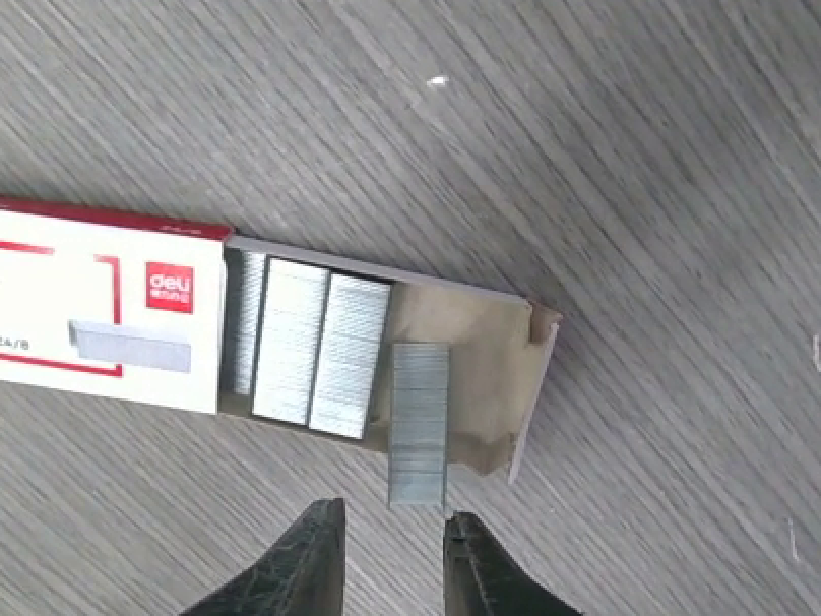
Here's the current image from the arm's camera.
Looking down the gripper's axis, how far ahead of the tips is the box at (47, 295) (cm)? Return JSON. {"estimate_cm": 4.3}
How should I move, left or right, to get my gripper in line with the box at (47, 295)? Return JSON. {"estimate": "left"}
